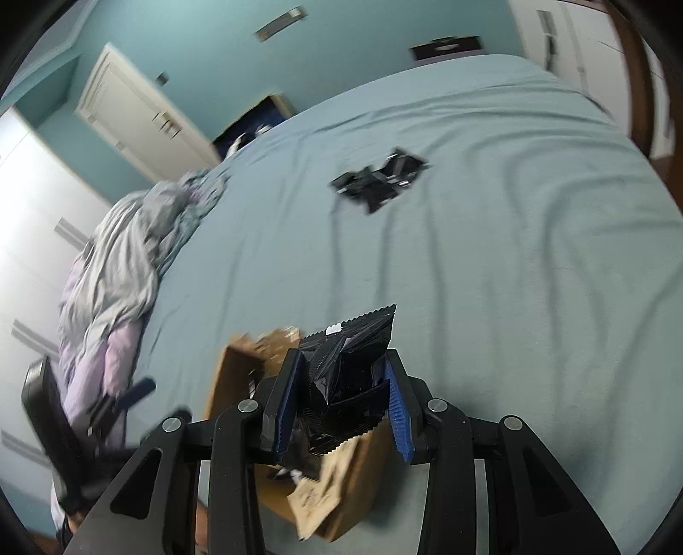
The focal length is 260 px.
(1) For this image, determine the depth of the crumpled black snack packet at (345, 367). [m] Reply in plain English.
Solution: In camera coordinates, the crumpled black snack packet at (345, 367) has a depth of 0.109 metres.
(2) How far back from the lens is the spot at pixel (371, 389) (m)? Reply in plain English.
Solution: The depth of the spot at pixel (371, 389) is 0.102 metres.
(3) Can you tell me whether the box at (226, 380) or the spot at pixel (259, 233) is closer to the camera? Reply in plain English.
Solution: Between the box at (226, 380) and the spot at pixel (259, 233), the one closer to the camera is the box at (226, 380).
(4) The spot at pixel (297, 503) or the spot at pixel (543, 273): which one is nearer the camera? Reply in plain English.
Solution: The nearer to the camera, of the spot at pixel (297, 503) and the spot at pixel (543, 273), is the spot at pixel (297, 503).
